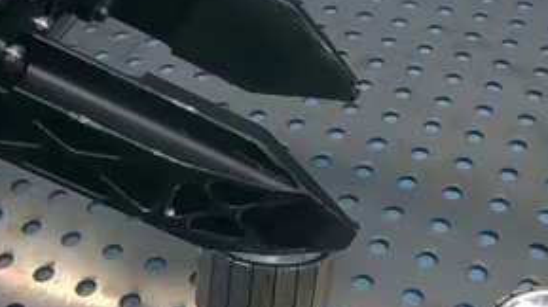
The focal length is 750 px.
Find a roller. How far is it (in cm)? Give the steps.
Pixel: (266, 290)
Edges: (196, 295), (324, 299)
Apparent size = √((324 − 196)² + (299 − 295)²) = 128 px
True size ≈ 3.5 cm
Distance = focal length × true size ÷ apparent size = 750 × 3.5 ÷ 128 = 20.5 cm
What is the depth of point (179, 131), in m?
0.15
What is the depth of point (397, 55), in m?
0.31
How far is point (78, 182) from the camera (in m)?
0.16
